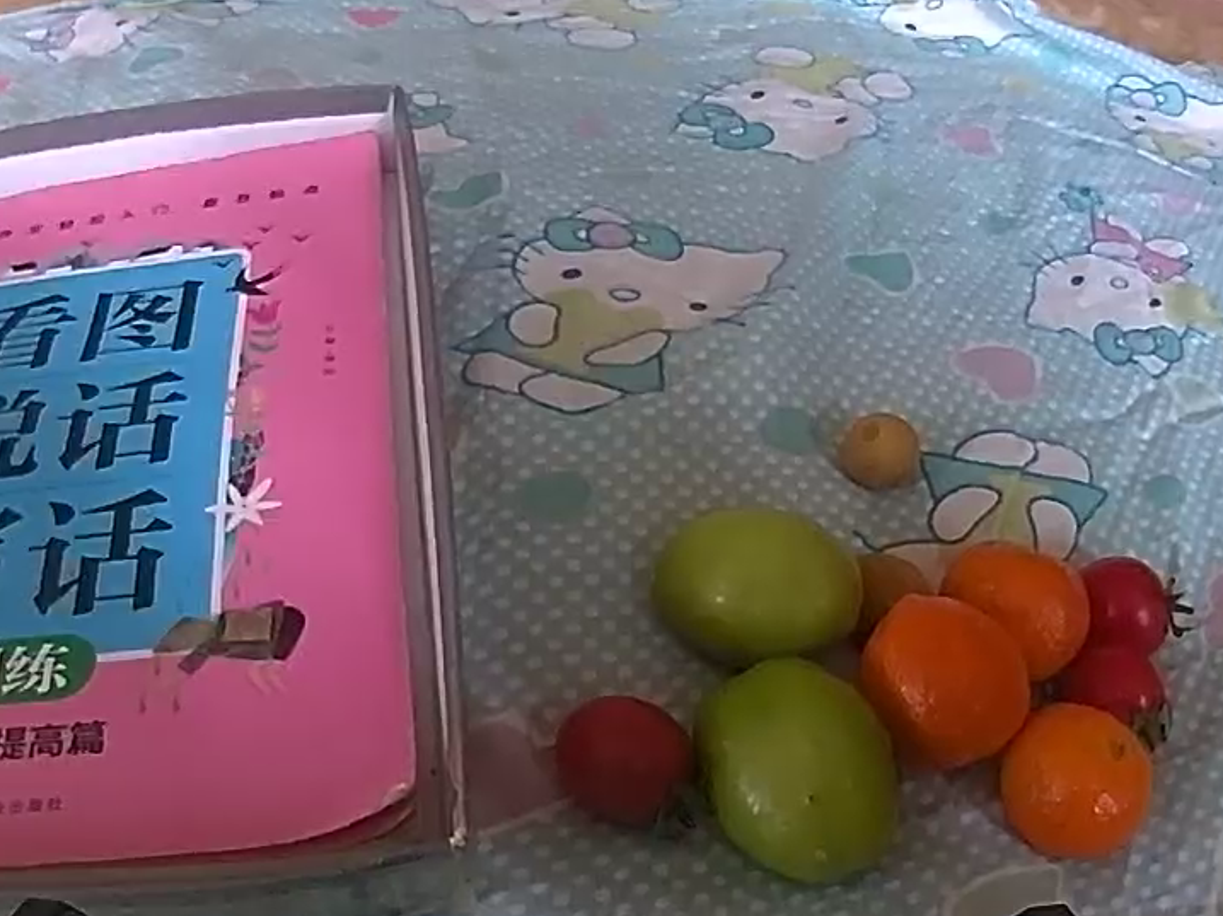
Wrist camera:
**Reading the picture as a north-up map, is the smooth green fruit at (799, 768) further south than the pink book at (60, 538)?**
Yes

**Would a robot be mistaken if it reported that the pink book at (60, 538) appears left of the smooth green fruit at (799, 768) in the camera image?**
No

**With pixel x growing to the right, is the x of the pink book at (60, 538) minus the x of the smooth green fruit at (799, 768) negative or positive?**
Negative

